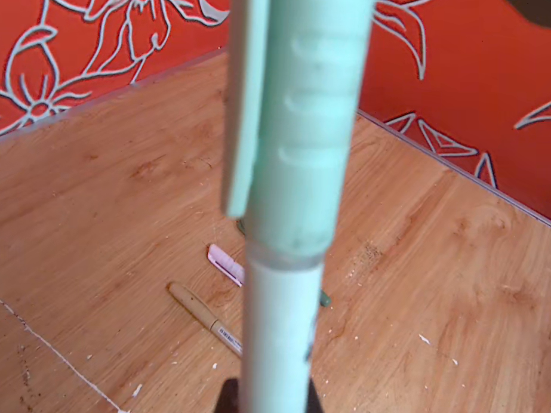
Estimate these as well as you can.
Seen from the camera, pixel x=215, y=367 lies at a depth of 38.0 cm.
The distance between the lens and the pink pen located at x=225, y=264 is 44.2 cm.
Seen from the camera, the tan pen located at x=204, y=314 lies at a depth of 40.3 cm.
The additional distance from the camera to pixel x=403, y=84, beyond pixel x=89, y=219, is 26.0 cm.
